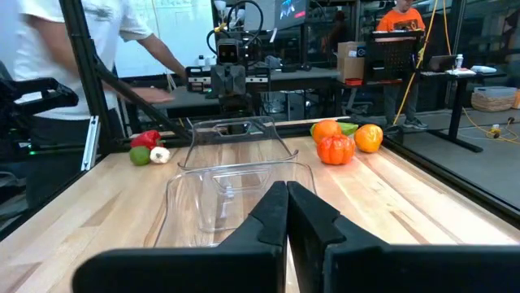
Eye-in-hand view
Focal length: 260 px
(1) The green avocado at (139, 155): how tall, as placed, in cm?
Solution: 3.4 cm
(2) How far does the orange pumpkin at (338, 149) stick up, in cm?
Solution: 5.0 cm
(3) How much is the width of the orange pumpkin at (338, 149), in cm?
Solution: 8.1 cm
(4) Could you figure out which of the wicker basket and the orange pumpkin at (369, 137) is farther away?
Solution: the wicker basket
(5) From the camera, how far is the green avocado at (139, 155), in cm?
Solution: 62.8 cm
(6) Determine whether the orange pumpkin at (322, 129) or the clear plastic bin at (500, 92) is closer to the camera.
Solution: the orange pumpkin
